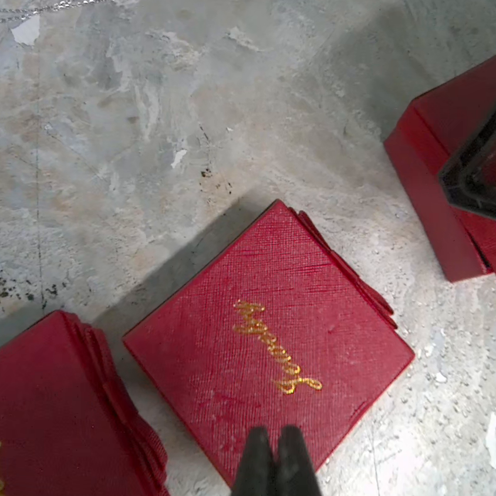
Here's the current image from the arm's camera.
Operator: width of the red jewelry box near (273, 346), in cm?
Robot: 8.7 cm
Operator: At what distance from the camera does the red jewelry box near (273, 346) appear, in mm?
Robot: 157 mm
